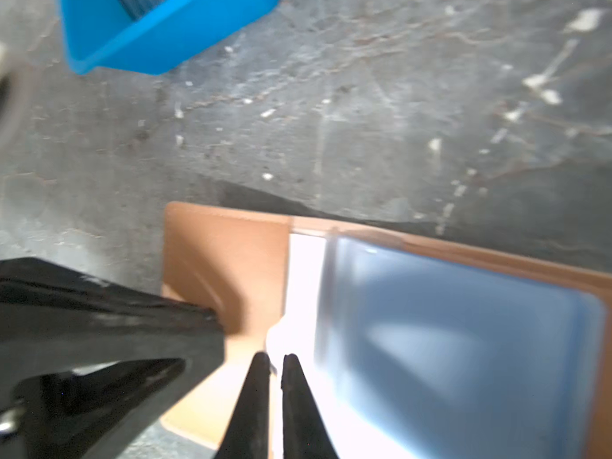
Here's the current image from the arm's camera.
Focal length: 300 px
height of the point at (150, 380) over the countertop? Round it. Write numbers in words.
Four centimetres
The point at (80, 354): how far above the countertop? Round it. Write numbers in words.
Seven centimetres
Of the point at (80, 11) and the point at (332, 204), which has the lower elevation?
The point at (332, 204)
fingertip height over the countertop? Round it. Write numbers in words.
Four centimetres
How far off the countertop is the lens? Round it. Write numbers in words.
Twelve centimetres
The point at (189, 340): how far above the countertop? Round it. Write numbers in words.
Four centimetres
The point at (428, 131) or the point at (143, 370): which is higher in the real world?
The point at (143, 370)
